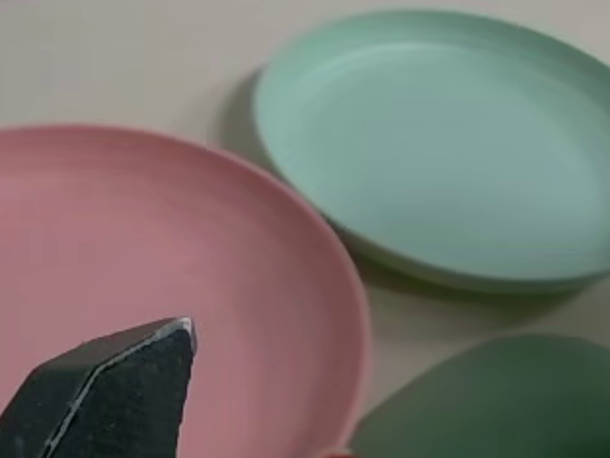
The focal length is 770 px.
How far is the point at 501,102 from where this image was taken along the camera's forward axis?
0.394 meters

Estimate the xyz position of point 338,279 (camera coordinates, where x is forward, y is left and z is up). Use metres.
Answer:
(0.270, -0.012, -0.018)

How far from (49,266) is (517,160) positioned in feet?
0.692

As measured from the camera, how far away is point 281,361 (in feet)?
0.845

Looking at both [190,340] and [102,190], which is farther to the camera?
[102,190]

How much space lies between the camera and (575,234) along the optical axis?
320 mm

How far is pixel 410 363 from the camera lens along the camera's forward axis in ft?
0.876

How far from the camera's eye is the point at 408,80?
398 millimetres

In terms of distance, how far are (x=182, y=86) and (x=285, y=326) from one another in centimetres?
16.6

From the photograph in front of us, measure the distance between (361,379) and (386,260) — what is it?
0.069 meters

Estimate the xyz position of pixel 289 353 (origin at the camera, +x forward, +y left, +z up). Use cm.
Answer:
(26.0, 0.5, -4.2)

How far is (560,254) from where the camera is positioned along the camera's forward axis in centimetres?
30.9

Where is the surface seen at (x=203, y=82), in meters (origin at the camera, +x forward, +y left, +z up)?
(0.392, 0.049, 0.072)

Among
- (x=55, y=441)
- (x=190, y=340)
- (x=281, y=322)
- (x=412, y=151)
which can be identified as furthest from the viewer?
(x=412, y=151)

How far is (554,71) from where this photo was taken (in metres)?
0.399

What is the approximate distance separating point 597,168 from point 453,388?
6.15 inches

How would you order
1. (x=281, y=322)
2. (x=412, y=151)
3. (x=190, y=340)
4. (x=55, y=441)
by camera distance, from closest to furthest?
(x=55, y=441)
(x=190, y=340)
(x=281, y=322)
(x=412, y=151)

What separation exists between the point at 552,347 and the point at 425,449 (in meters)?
0.069

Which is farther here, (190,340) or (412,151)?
(412,151)

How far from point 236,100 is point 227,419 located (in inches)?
7.33

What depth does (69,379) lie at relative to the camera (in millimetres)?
76

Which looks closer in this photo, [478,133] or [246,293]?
[246,293]

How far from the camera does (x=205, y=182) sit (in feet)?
0.993
